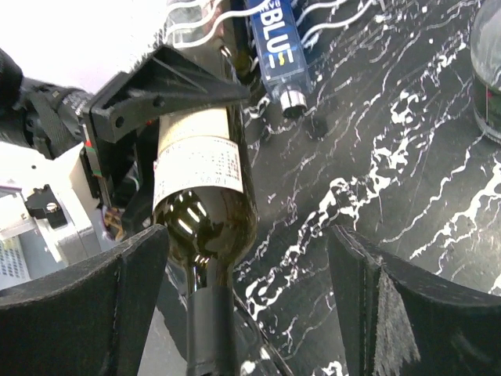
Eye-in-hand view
In the left-right direction, the blue bottle @ (286, 77) is displaced from the claw by 0.036 meters to the right.
To reach the wine bottle @ (204, 211), the hand has to go left.
Ignoring sideways offset, the wine bottle @ (204, 211) is ahead of the fingertips along the gripper's pointing direction by 0.048 meters.
